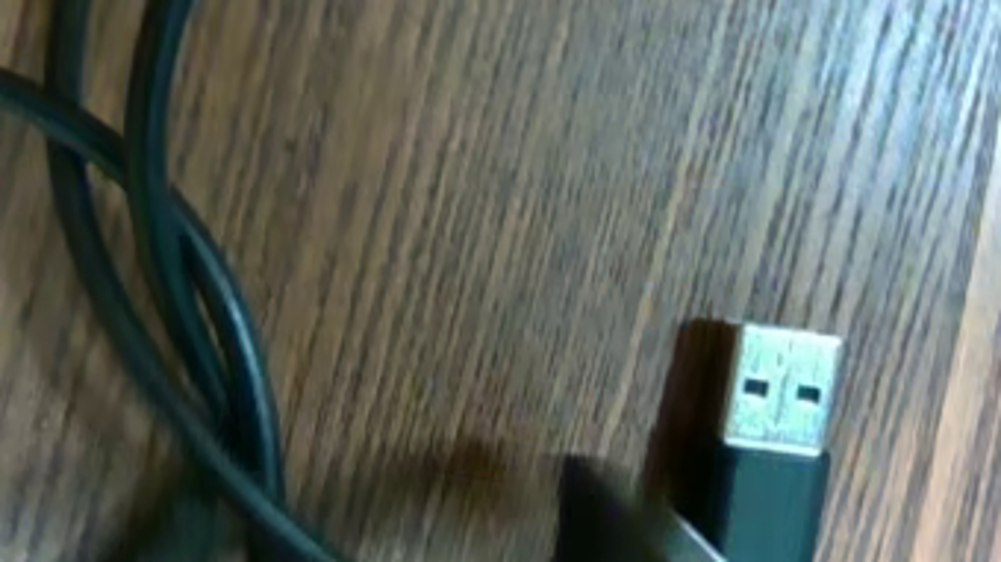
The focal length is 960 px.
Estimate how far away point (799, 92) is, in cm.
10.7
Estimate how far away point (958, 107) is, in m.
0.11
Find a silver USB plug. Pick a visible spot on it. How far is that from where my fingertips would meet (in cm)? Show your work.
Where the fingertips would meet: at (394, 502), depth: about 9.5 cm
Silver USB plug: at (781, 383), depth: about 10.2 cm
Forward = object depth - fingertip depth = 10.2 - 9.5 = 0.7 cm
Right of the fingertips: about 4.2 cm
Down from the fingertips: about -1.0 cm
Distance = sqrt(forward^2 + right^2 + down^2) = sqrt(0.7^2 + 4.2^2 + (-1.0)^2) = 4.4 cm
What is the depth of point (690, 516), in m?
0.10
